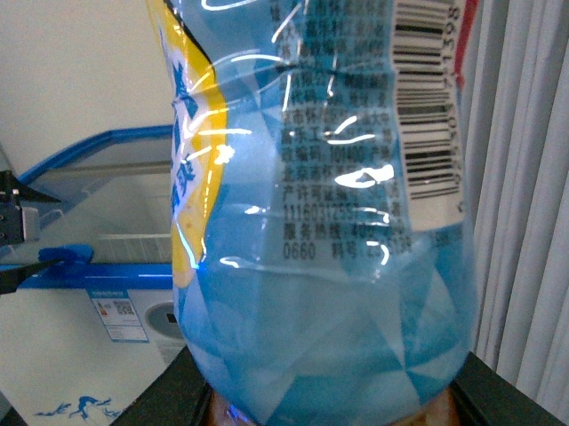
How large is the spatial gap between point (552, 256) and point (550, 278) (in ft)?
0.091

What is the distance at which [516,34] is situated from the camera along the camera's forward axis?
15.27 inches

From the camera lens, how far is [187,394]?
6.6 centimetres

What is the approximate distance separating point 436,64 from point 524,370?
1.847ft

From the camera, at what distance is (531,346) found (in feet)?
1.505

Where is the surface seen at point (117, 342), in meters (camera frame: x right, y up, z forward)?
(-0.281, -0.210, 0.591)

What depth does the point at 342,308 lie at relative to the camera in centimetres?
6.2

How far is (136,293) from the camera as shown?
527mm

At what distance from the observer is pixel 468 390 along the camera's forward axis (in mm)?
67

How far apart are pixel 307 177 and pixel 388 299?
0.026 m

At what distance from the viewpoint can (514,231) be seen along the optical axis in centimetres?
45.1

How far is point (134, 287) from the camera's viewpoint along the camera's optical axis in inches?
20.54

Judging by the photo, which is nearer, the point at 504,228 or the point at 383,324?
the point at 383,324

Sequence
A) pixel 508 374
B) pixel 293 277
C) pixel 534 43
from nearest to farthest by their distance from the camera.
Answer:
pixel 293 277 → pixel 534 43 → pixel 508 374

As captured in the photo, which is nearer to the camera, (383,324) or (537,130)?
(383,324)

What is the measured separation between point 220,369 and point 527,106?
45.8 centimetres

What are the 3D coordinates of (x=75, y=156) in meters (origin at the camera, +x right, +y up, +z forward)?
(-0.539, 0.156, 0.903)

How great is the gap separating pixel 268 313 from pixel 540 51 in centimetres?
44.8

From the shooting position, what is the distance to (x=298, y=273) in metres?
0.062

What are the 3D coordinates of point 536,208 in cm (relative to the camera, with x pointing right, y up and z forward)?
(29.5, 1.1, 41.1)

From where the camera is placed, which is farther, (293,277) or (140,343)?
(140,343)

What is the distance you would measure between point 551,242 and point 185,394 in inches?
18.35

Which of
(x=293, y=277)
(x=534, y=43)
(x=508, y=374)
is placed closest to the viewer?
(x=293, y=277)
